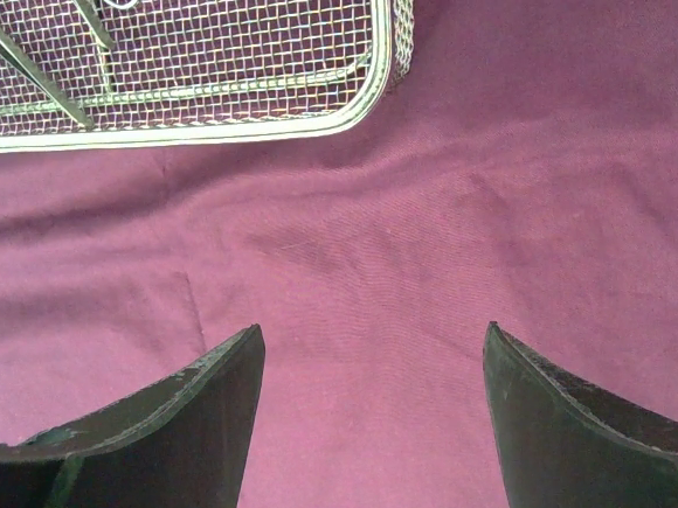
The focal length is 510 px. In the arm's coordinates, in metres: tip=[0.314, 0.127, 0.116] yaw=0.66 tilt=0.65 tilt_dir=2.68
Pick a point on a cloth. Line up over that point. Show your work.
Cloth: at (594, 187)
Going straight down, the gripper lands at: (439, 252)
Gap right in the picture ≈ 0.066 m
Gap up in the picture ≈ 0.034 m
Picture right, in the arm's axes = (cos(yaw), sin(yaw)) = (cos(0.66), sin(0.66)) = (0.790, 0.613)
Picture up, in the arm's axes = (-sin(yaw), cos(yaw)) = (-0.613, 0.790)
Move = gap right * picture right + gap up * picture up = 0.066 * (0.790, 0.613) + 0.034 * (-0.613, 0.790) = (0.031, 0.067) m
New position = tip + move = (0.314, 0.127) + (0.031, 0.067) = (0.345, 0.194) m
Length of the move = sqrt(0.031^2 + 0.067^2) = 0.074 m
Lined up before moving (within 0.02 m)? 0.074 >= 0.02, so no
